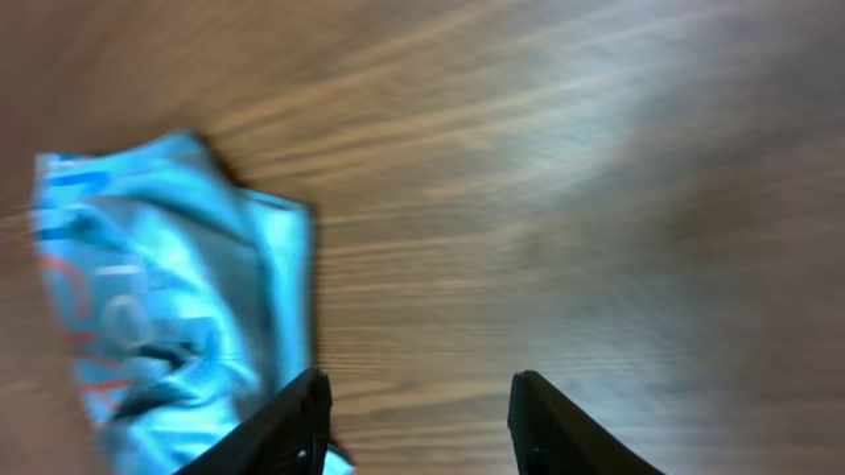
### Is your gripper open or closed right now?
It's open

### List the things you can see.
crumpled blue item, brown wood-grain surface, two black gripper fingers

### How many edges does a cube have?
A cube has 12 edges.

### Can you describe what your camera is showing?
A crumpled bright blue item with some red, white and dark markings lies on a brown wood-grain surface, with two black gripper fingers reaching in from the bottom edge.

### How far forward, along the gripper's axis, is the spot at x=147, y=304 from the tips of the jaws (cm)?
15.0

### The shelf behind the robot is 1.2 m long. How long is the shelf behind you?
1.2 m

